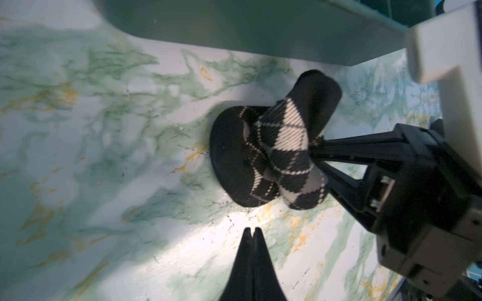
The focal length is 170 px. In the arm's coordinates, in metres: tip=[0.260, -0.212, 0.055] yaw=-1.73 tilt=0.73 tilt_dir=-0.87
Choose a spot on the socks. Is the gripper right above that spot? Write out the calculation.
Socks: pixel (274, 153)
Going straight down, the gripper lands at: (217, 210)
Offset right in the picture ≈ 0.027 m
Offset up in the picture ≈ 0.043 m
Picture right, in the arm's axes = (cos(yaw), sin(yaw)) = (cos(-1.73), sin(-1.73)) = (-0.159, -0.987)
Picture up, in the arm's axes = (-sin(yaw), cos(yaw)) = (0.987, -0.159)
Move = offset right * picture right + offset up * picture up = 0.027 * (-0.159, -0.987) + 0.043 * (0.987, -0.159) = (0.038, -0.033) m
Target = tip + move = (0.260, -0.212) + (0.038, -0.033) = (0.298, -0.245) m
Length of the move = sqrt(0.038^2 + (-0.033)^2) = 0.050 m
Lined up (within 0.02 m)? 0.050 >= 0.02, so no
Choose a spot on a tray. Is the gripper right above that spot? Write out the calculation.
Tray: pixel (235, 20)
Going straight down, the gripper lands at: (217, 210)
Offset right in the picture ≈ -0.007 m (measured parallel to the ground, though from here the point appears right of the landing spot)
Offset up in the picture ≈ 0.119 m
Picture right, in the arm's axes = (cos(yaw), sin(yaw)) = (cos(-1.73), sin(-1.73)) = (-0.159, -0.987)
Picture up, in the arm's axes = (-sin(yaw), cos(yaw)) = (0.987, -0.159)
Move = offset right * picture right + offset up * picture up = -0.007 * (-0.159, -0.987) + 0.119 * (0.987, -0.159) = (0.119, -0.012) m
Target = tip + move = (0.260, -0.212) + (0.119, -0.012) = (0.379, -0.224) m
Length of the move = sqrt(0.119^2 + (-0.012)^2) = 0.120 m
Lined up (within 0.02 m)? 0.120 >= 0.02, so no
